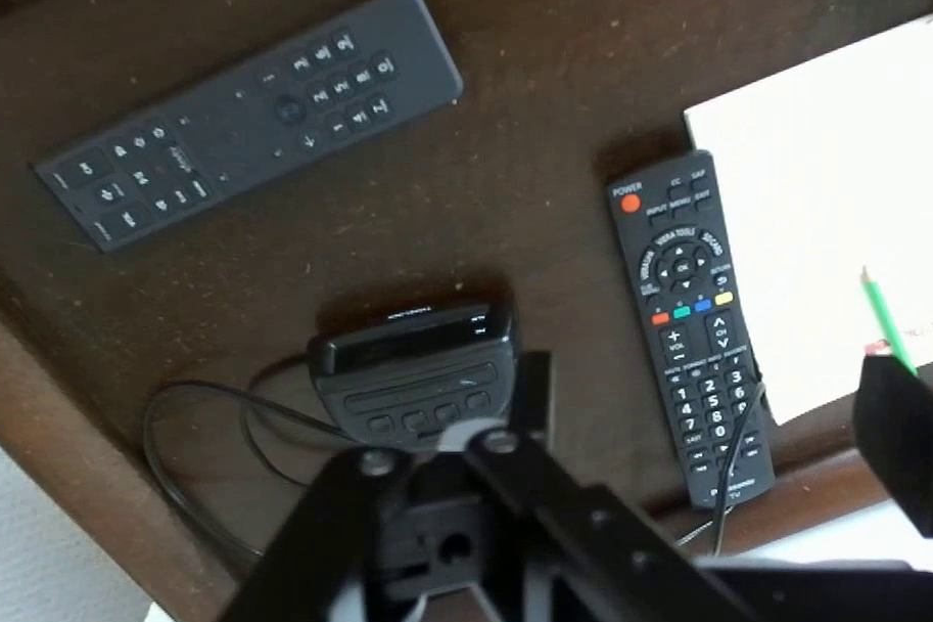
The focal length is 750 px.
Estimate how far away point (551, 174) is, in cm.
34.8
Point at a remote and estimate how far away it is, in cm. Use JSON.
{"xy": [358, 75], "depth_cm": 30.7}
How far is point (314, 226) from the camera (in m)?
0.344
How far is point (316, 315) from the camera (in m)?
0.366
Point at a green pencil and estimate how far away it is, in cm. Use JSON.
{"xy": [867, 279], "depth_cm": 38.6}
